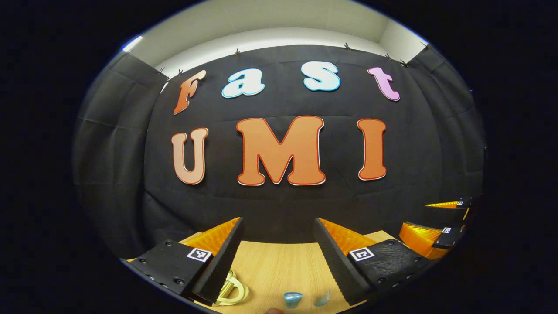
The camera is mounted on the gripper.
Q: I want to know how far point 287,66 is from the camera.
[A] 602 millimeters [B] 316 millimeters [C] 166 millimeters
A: A
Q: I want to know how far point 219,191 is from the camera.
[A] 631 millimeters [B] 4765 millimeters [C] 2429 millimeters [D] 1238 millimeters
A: A
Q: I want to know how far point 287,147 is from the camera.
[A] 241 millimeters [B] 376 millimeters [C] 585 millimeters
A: C
